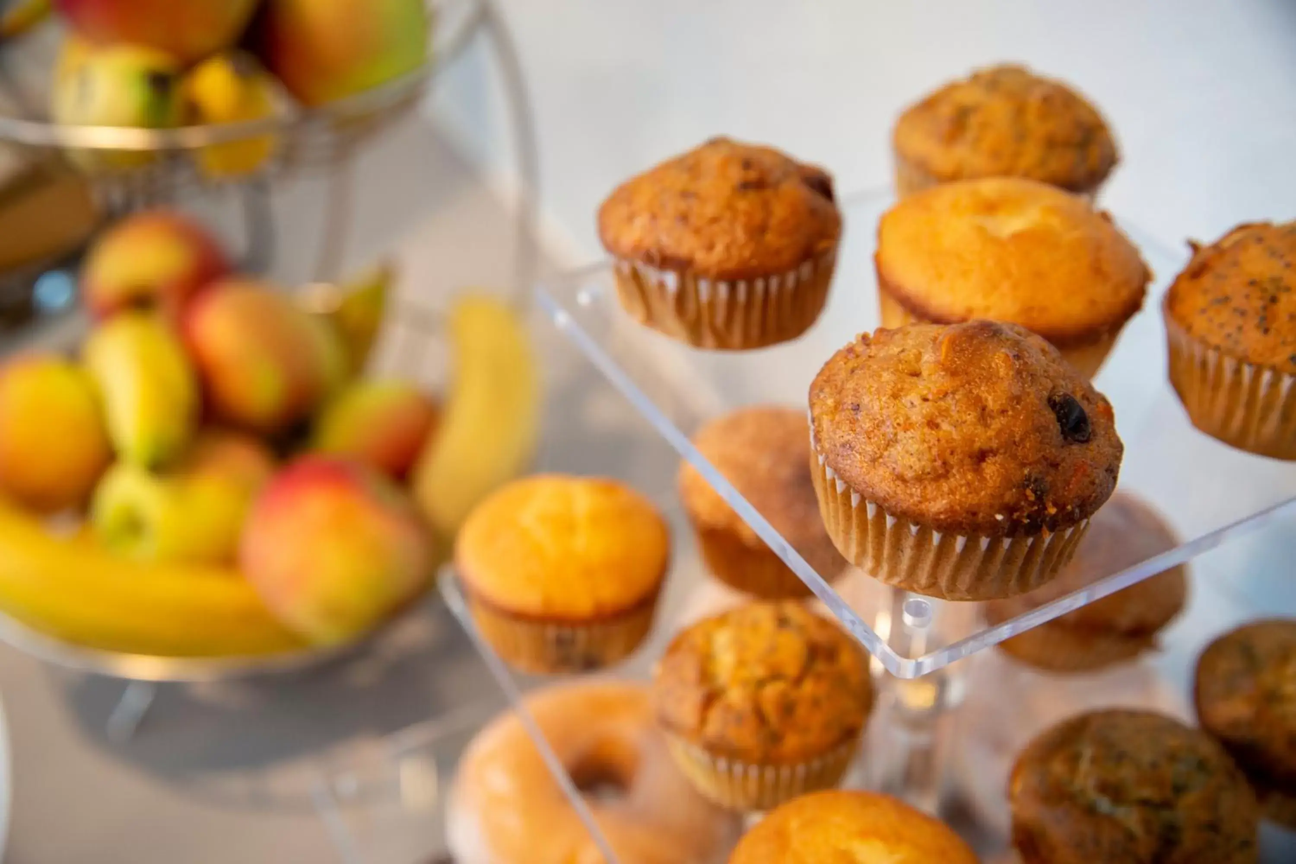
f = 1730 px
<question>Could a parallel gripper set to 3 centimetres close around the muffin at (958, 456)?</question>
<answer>Nope.</answer>
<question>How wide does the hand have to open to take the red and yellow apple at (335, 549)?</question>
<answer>7.3 centimetres.</answer>
